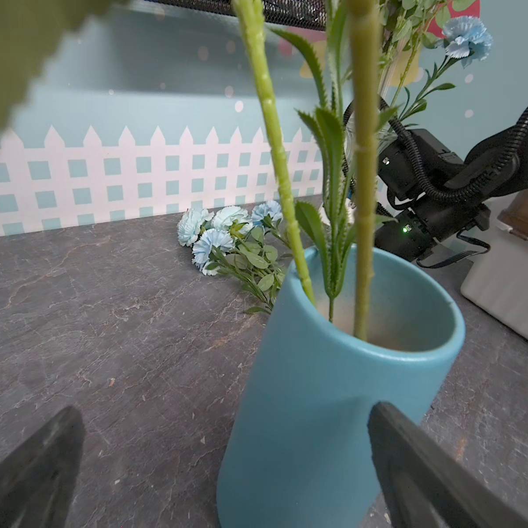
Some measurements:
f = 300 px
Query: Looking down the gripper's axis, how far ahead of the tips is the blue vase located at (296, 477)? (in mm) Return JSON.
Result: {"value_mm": 15}
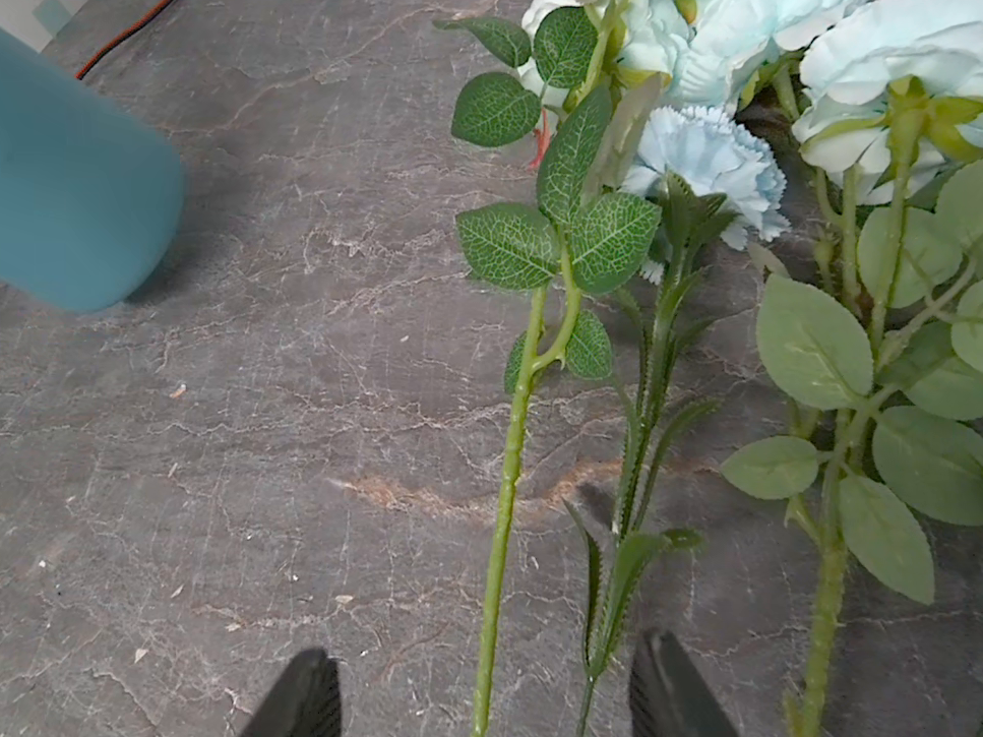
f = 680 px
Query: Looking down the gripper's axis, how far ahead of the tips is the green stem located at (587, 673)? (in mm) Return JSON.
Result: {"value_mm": 73}
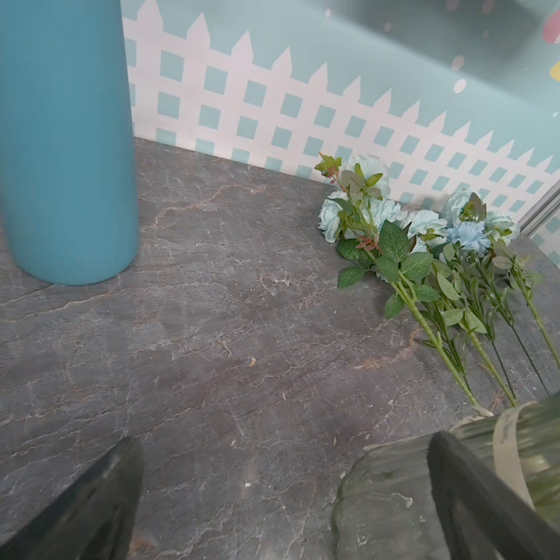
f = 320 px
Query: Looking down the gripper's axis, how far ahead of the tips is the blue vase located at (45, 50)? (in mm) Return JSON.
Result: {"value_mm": 131}
